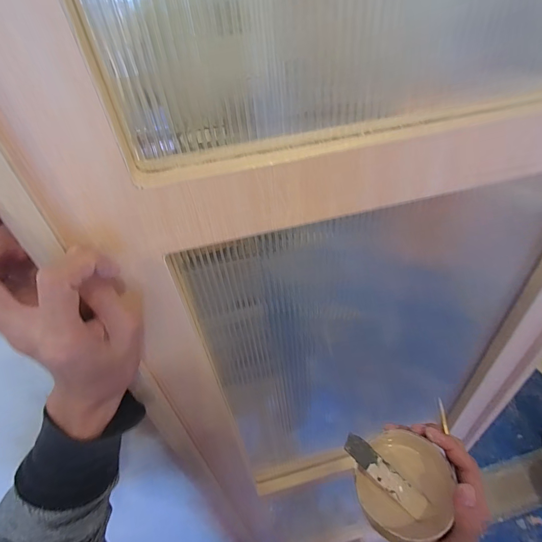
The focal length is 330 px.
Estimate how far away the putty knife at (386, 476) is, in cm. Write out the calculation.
Edges: (346, 438), (425, 512)
Real size parallel to the image plane ≈ 10.2 cm
Size in the image = √((425 − 346)² + (512 − 438)²) = 108 px
Distance from the camera = focal length × real size ÷ size in the image = 330 × 10.2 ÷ 108 = 31.2 cm
